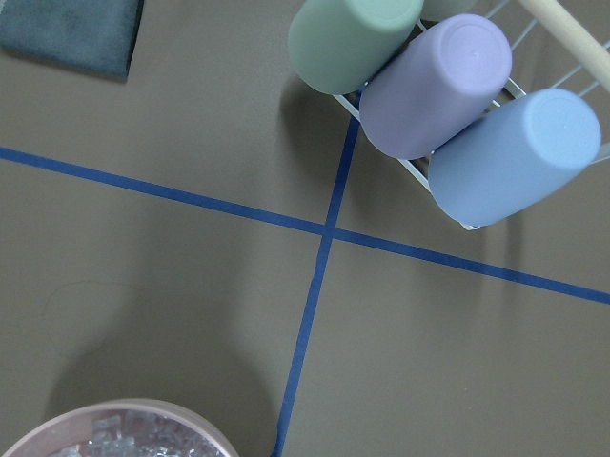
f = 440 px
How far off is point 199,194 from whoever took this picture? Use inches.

15.9 inches from the camera.

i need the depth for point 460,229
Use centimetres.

41.4 centimetres, roughly.

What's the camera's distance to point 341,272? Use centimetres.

Depth: 40.5 centimetres.

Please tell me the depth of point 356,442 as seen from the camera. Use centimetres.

Somewhere near 39.6 centimetres.

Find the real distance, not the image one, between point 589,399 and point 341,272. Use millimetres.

Just about 261 millimetres.

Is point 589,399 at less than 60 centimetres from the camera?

Yes.

